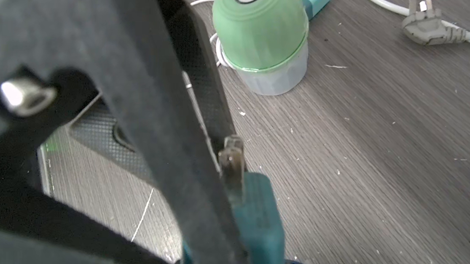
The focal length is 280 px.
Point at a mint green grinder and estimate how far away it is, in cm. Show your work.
Position in the image: (259, 22)
Edge pixels: (217, 36), (309, 23)
Span in the image = √((309 − 217)² + (36 − 23)²) = 93 px
True span ≈ 8.2 cm
Distance from the camera = focal length × true span ÷ span in the image = 280 × 8.2 ÷ 93 = 24.7 cm
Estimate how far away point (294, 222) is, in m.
0.265
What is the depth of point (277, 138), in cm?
30.4
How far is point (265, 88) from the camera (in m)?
0.305
